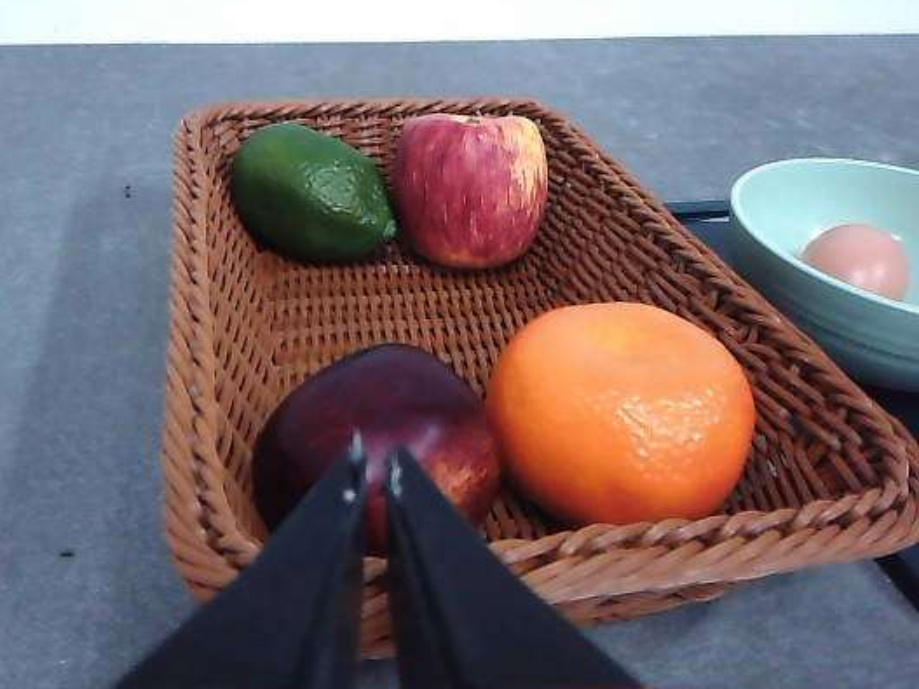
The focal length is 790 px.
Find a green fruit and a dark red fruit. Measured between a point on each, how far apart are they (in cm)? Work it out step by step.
Green fruit: at (307, 194), depth ≈ 34.5 cm
Dark red fruit: at (389, 417), depth ≈ 20.2 cm
Gap in the image plane ≈ 8.1 cm
Depth gap = 34.5 - 20.2 = 14.3 cm
Distance = √(gap in the image plane² + depth gap²) = √(8.1² + 14.3²) = 16.4 cm
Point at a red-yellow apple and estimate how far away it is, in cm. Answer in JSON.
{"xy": [469, 191], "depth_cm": 33.5}
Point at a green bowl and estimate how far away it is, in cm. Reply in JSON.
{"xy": [796, 225], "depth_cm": 38.0}
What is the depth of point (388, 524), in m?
0.106
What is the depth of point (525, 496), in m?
0.241
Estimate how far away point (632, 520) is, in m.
0.215
